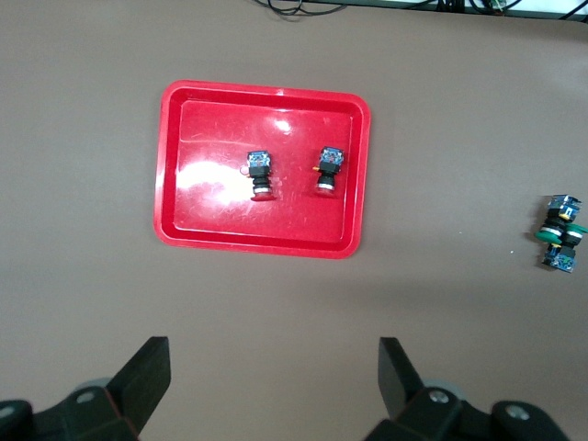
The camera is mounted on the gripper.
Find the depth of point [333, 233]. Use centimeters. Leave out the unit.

60.1

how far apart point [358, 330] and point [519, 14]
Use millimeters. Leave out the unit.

605

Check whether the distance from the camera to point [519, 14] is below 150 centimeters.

yep

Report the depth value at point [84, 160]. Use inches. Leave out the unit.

23.3

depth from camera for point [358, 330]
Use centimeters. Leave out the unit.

60.8

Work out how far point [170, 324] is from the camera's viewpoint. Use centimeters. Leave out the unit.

60.4

